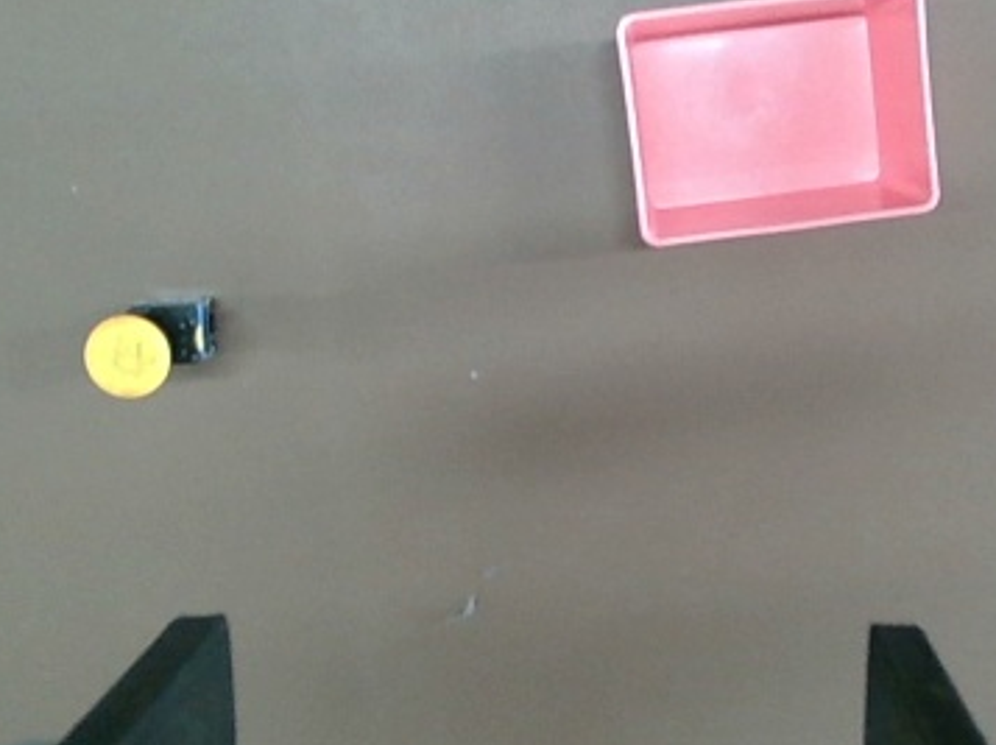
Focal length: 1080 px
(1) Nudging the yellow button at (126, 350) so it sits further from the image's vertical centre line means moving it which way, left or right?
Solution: left
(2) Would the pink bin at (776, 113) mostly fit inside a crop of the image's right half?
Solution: yes
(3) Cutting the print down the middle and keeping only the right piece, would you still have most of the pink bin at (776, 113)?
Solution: yes
